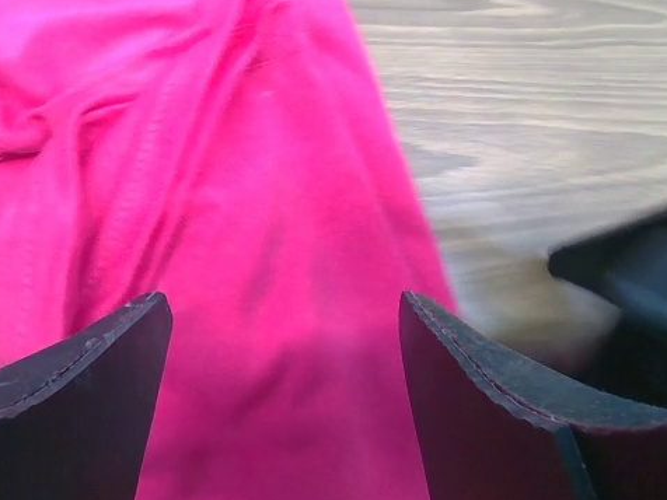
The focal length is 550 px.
The spot at [592, 192] lies at roughly 0.26 metres from the camera.
The spot at [230, 214] lies at roughly 0.18 metres from the camera.
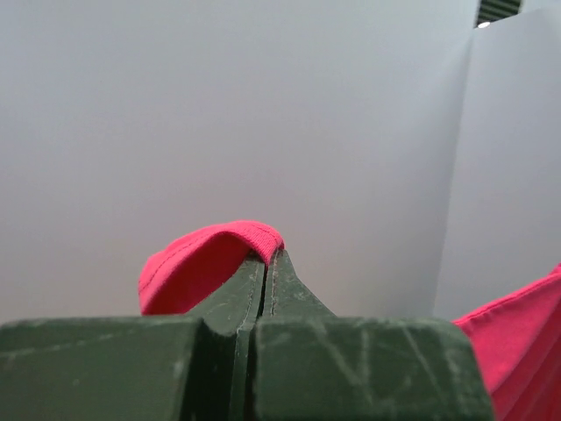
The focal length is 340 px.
The spot at [516, 253] lies at roughly 0.87 metres from the camera.
The spot at [63, 304] lies at roughly 0.64 metres from the camera.
